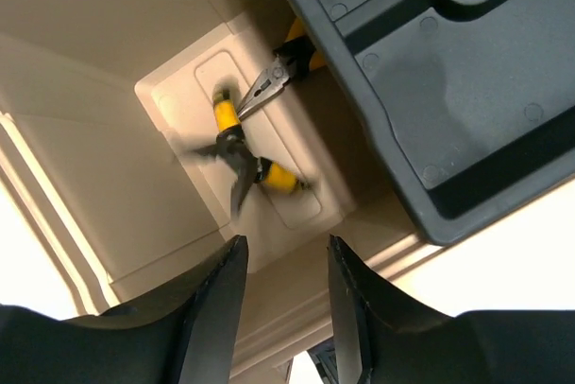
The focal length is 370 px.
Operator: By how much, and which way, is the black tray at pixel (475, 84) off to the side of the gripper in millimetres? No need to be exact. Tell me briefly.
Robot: Best guess: 90 millimetres to the right.
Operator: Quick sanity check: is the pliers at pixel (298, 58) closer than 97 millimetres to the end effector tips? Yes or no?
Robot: No
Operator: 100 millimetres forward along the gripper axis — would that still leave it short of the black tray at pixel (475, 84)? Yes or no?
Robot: No
